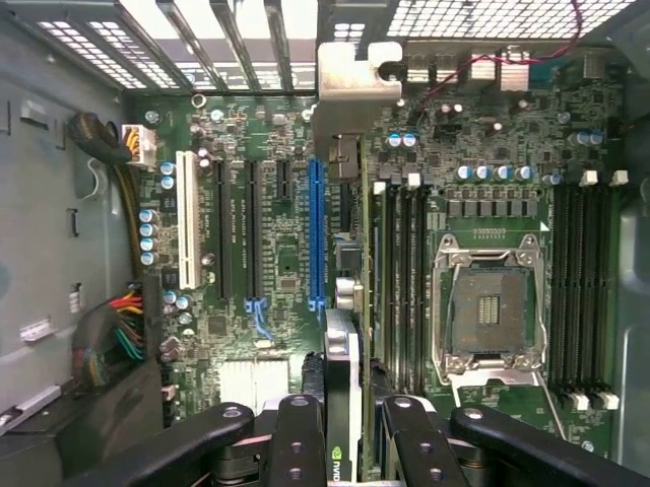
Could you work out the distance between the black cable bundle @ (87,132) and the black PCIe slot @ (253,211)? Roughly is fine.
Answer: 101mm
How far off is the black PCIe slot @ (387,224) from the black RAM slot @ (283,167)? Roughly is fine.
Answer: 76mm
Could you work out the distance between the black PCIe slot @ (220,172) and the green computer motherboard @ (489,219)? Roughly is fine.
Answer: 178mm
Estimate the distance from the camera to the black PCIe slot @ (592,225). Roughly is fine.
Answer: 266mm
